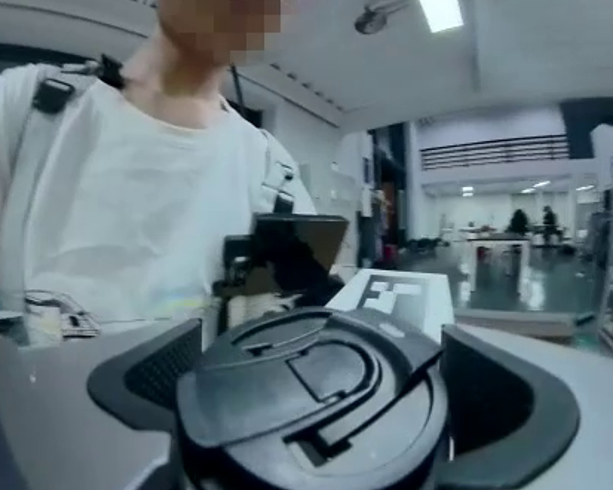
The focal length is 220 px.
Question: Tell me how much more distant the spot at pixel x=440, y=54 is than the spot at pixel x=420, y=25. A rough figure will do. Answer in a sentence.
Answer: I'd say 1 ft.

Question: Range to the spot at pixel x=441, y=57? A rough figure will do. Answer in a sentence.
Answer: The spot at pixel x=441, y=57 sits about 5 ft away.

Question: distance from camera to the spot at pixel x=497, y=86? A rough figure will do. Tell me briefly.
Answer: Looks like 5 ft.

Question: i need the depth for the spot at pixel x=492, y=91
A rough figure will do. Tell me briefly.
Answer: Around 5 ft.

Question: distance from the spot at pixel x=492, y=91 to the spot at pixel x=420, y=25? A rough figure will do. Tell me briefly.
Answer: Looks like 4 ft.

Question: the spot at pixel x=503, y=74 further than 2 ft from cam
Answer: yep

